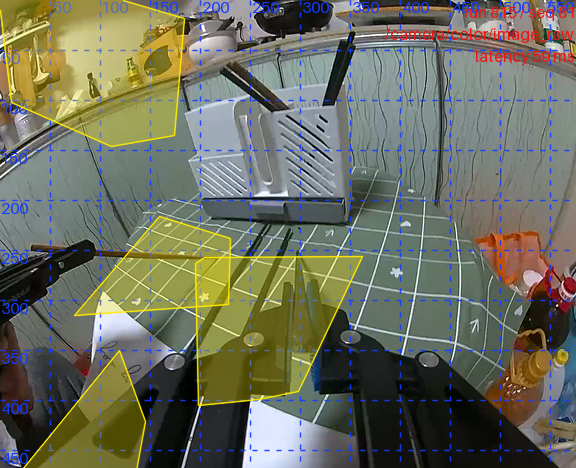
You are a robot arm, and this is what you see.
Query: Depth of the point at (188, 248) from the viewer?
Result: About 0.370 meters.
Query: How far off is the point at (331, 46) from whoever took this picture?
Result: About 0.535 meters.
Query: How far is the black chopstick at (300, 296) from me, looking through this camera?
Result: About 0.112 meters.
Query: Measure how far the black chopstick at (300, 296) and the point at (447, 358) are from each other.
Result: About 0.165 meters.
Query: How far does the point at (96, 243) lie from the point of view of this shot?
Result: About 0.672 meters.
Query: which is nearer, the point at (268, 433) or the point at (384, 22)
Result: The point at (268, 433).
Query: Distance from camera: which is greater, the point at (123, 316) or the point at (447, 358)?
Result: The point at (123, 316).
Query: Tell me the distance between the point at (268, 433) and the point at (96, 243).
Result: About 0.824 meters.
